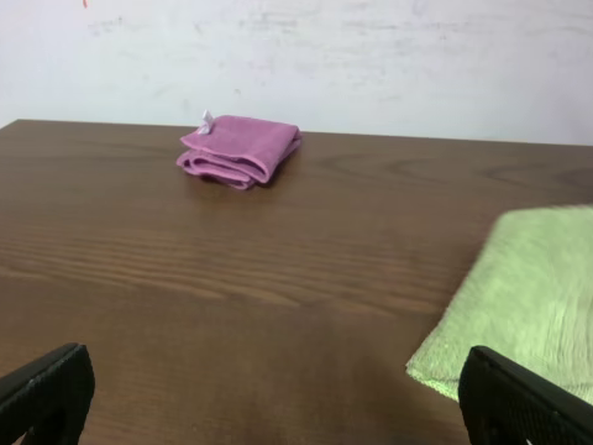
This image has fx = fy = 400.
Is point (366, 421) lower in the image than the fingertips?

Yep

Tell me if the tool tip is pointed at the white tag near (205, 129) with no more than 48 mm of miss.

Nope

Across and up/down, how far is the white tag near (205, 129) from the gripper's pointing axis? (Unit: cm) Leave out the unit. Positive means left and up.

(8.6, -4.2)

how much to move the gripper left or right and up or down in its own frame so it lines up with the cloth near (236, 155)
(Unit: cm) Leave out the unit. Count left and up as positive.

(4.2, -5.8)

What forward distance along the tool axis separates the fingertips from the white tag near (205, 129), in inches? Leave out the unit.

16.9

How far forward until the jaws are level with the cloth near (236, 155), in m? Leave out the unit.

0.369

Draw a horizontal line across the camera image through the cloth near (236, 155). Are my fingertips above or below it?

Below

